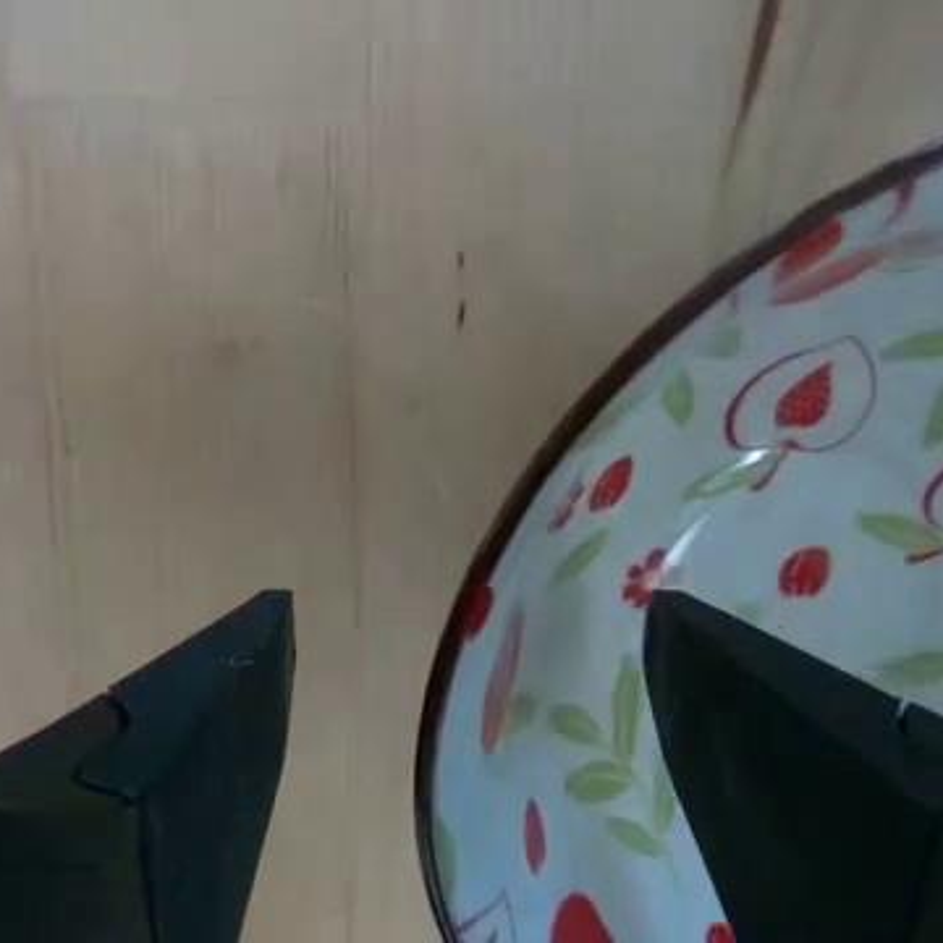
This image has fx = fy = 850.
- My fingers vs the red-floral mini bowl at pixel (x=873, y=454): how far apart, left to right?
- 2.5in right
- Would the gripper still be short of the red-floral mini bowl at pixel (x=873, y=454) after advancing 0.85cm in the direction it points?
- yes
